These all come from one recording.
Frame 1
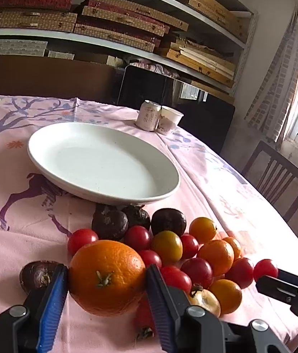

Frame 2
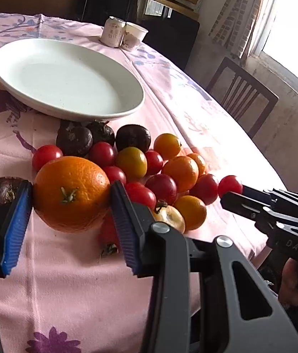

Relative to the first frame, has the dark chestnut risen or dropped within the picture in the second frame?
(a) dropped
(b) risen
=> (b) risen
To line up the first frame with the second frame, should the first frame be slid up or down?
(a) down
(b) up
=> (b) up
